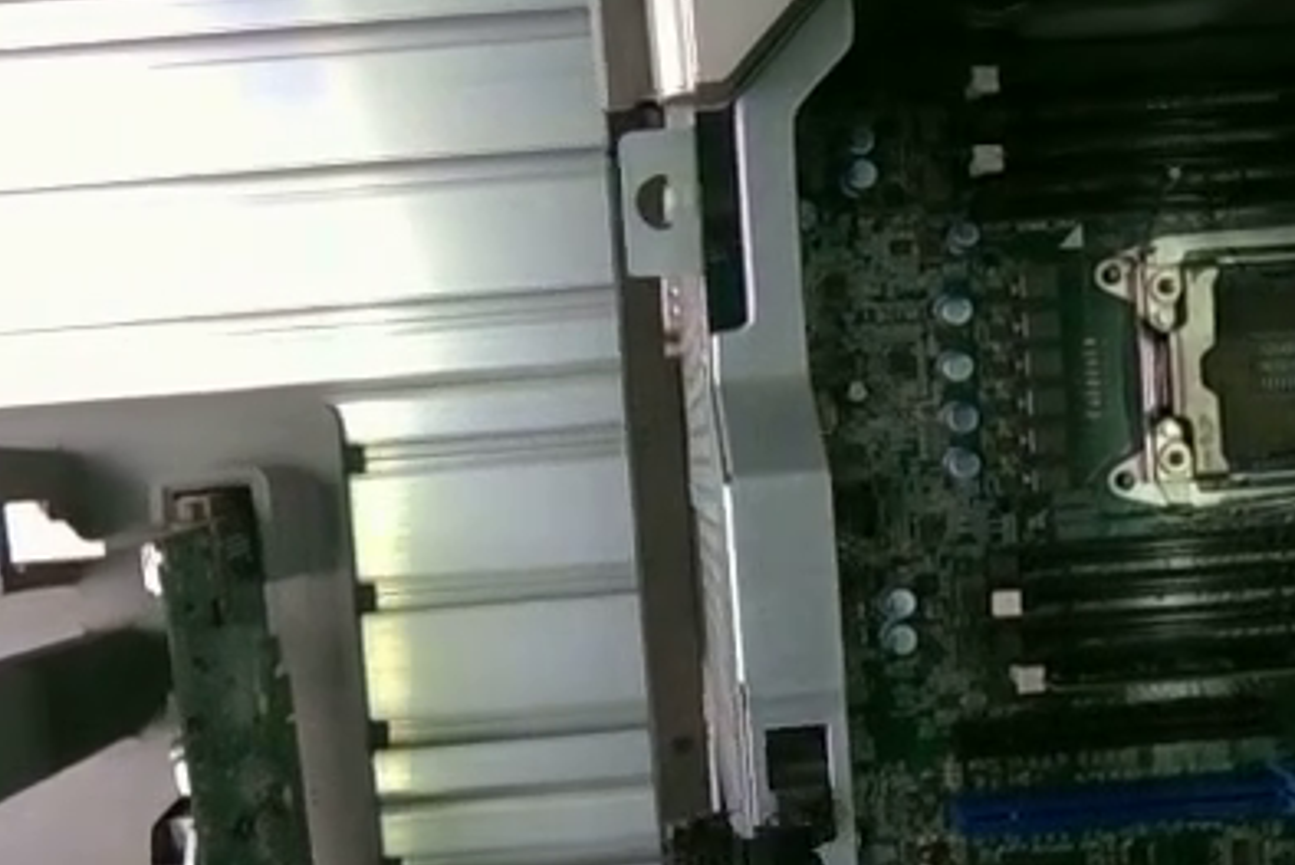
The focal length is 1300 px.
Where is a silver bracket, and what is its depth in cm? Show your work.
Location: (655, 156)
Edge pixels: (655, 131), (667, 278)
Span in pixels = sqrt((667 - 655)^2 + (278 - 131)^2) = 147 px
Actual span ≈ 2.4 cm
Distance = focal length * actual span / span in pixels = 1300 * 2.4 / 147 = 21.2 cm
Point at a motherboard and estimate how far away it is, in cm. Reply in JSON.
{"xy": [1270, 399], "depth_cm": 34.9}
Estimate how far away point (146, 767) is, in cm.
36.5
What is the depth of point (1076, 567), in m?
0.351
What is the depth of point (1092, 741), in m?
0.353
